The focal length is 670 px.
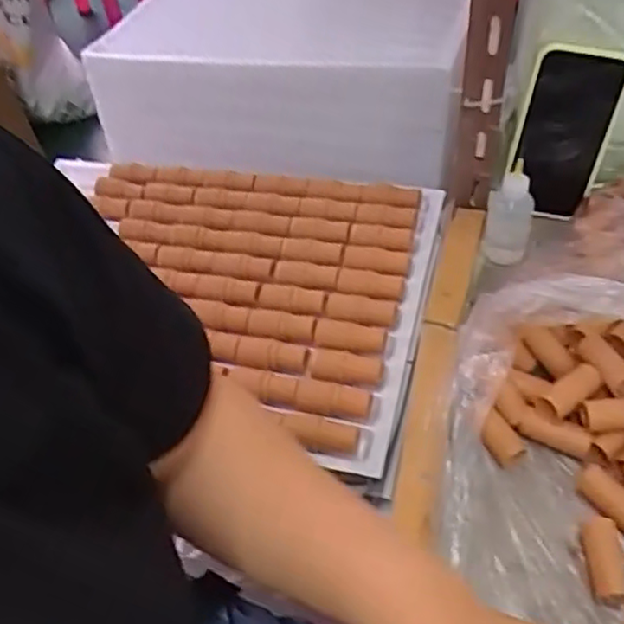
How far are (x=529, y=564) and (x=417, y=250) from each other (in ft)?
0.958

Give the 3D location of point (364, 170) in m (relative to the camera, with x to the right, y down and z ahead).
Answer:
(0.062, -0.164, 0.780)

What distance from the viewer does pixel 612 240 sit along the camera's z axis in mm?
528

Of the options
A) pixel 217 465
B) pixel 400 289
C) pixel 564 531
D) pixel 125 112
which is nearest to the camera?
pixel 217 465

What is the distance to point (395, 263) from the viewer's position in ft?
1.954

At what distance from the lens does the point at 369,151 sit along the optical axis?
0.756 m

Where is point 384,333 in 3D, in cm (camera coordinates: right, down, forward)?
(6.0, 1.8, 56.1)

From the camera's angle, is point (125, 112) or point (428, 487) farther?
point (125, 112)

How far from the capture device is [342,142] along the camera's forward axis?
2.519ft

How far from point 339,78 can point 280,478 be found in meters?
0.504

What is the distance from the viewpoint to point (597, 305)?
41.8cm

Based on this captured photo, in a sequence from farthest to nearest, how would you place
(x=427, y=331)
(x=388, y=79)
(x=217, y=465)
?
(x=388, y=79) → (x=427, y=331) → (x=217, y=465)

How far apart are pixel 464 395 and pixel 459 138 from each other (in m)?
0.234

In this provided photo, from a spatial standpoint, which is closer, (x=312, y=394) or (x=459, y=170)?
(x=312, y=394)

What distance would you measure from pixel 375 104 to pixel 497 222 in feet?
0.752

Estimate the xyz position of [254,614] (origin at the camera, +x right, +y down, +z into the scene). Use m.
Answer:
(-0.043, 0.225, 0.512)

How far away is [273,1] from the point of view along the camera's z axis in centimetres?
101.8

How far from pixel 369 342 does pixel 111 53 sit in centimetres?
50.9

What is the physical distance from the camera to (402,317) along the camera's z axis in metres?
0.574

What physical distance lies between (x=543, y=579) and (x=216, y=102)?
0.622 meters

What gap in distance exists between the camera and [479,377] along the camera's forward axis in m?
0.467

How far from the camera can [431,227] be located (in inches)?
24.89

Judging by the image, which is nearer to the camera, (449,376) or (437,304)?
(449,376)
